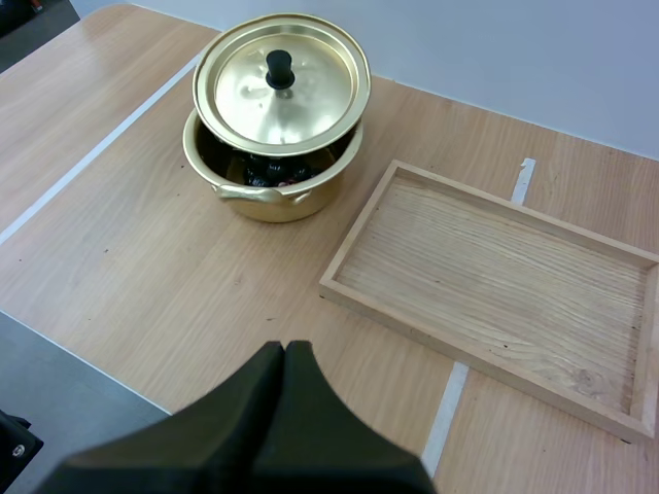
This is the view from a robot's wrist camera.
Q: Please give distance of pixel (76, 201) from the wooden tray seen at (494, 272).
A) 216 millimetres
B) 56 millimetres
C) 110 millimetres
D) 426 millimetres
A: D)
Q: Measure the straight-line distance from pixel (1, 278) to pixel (554, 310).
A) 501 millimetres
B) 901 millimetres
A: A)
Q: I'd like to know the distance between the pot seen at (273, 197) and the lid seen at (280, 83).
A) 63 millimetres
B) 207 millimetres
C) 375 millimetres
D) 115 millimetres
A: D)
Q: So how far away from us is the wooden tray seen at (494, 272) in this picture?
A) 358 millimetres
B) 204 millimetres
A: A)
Q: In this picture, how far from the camera is pixel (554, 310)?
A) 339 millimetres
B) 168 millimetres
A: A)
Q: If I'm looking through this camera, how far away is the pot seen at (273, 197)?
A) 149 millimetres
B) 323 millimetres
A: B)
